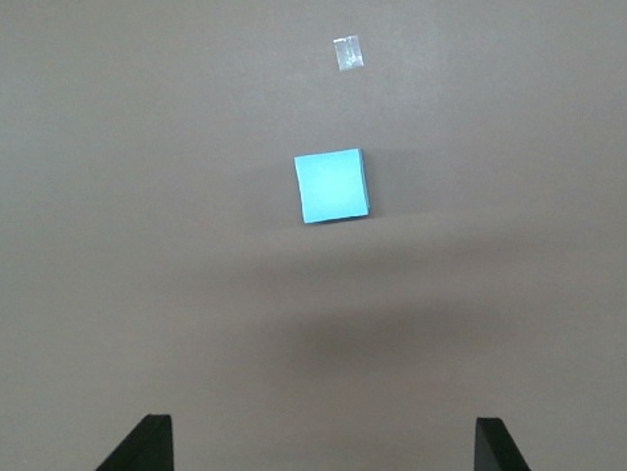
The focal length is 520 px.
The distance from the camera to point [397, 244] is 52.9 centimeters.
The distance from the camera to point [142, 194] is 55.0 centimeters.
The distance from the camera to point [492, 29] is 47.6 centimeters.
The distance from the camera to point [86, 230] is 56.5 centimeters.
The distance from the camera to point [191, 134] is 53.1 centimeters.
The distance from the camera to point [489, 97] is 48.9 centimeters.
